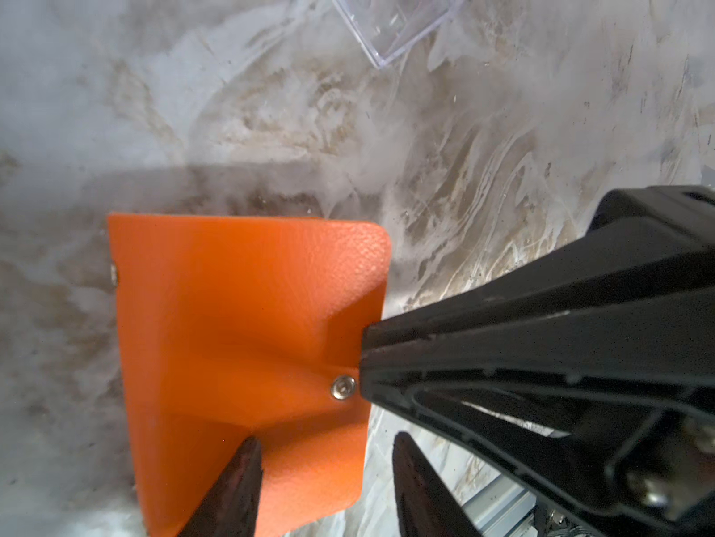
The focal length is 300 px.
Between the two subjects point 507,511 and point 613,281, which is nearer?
point 613,281

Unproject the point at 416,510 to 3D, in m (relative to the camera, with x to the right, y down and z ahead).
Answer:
(0.014, 0.053, 0.070)

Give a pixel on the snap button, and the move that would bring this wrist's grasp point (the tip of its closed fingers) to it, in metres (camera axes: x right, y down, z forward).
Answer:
(343,387), offset (0.006, -0.019, 0.005)

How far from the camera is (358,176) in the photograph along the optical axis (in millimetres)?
123

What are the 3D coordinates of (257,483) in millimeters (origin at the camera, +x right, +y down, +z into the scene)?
(-29, 58, 82)

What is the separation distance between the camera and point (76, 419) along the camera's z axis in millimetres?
76

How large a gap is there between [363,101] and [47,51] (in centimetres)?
9.3

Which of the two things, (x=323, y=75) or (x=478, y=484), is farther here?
(x=478, y=484)

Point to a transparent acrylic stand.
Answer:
(390,28)

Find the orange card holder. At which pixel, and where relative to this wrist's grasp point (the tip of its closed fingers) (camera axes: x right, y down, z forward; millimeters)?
(246, 326), offset (-20, -40, -11)

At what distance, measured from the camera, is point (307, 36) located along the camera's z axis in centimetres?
10.4

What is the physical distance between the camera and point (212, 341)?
3.04 inches

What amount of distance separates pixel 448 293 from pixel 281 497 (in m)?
0.12

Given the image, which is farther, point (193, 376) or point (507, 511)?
point (507, 511)

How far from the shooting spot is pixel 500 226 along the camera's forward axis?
0.610 feet

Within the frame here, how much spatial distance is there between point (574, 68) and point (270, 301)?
0.781ft

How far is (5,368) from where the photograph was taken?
66 millimetres

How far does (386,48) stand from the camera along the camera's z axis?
123 millimetres

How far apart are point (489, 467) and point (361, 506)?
117mm

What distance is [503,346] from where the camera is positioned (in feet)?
0.23
